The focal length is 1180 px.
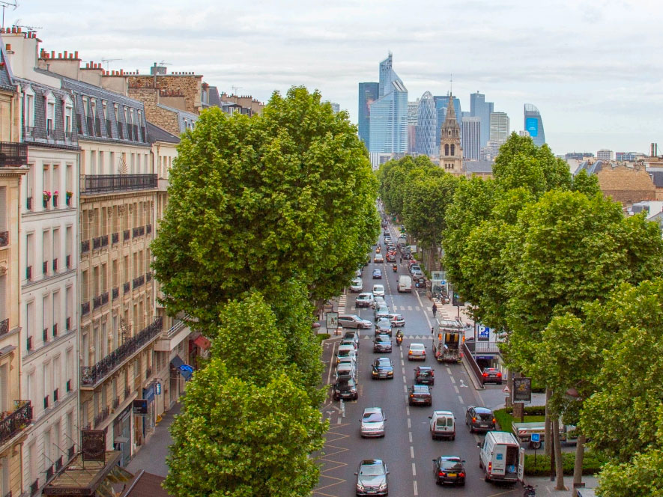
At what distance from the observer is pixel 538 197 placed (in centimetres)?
7564

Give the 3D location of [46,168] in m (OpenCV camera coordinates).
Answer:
(-10.15, -2.85, 42.71)

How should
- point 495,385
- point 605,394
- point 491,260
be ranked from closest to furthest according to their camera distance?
point 605,394 < point 491,260 < point 495,385

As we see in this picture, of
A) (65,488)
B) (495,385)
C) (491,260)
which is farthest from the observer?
(495,385)

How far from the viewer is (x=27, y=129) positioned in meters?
40.2

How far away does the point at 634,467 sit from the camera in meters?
26.4

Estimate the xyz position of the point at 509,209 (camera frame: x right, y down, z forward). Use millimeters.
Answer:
(9882, -2138, 65208)

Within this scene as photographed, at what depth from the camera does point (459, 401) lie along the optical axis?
64.5 metres

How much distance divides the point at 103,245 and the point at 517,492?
2040 cm

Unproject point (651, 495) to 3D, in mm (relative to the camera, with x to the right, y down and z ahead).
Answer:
(7071, 5458, 25885)

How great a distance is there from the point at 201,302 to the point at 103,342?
24.9ft

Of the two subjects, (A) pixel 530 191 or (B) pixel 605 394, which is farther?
(A) pixel 530 191

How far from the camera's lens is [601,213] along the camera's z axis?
46408 mm

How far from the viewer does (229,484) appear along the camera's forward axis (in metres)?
33.0

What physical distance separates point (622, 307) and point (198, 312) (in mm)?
17567

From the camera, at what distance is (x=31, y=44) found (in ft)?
145

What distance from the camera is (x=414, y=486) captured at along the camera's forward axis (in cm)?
4541

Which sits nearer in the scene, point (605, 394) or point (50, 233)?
point (605, 394)

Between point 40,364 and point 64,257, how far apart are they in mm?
5815

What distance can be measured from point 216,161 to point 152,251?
15.8 feet

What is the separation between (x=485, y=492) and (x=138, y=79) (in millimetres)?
41057

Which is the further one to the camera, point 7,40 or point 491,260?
point 491,260

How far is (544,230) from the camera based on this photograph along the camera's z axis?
46254 millimetres
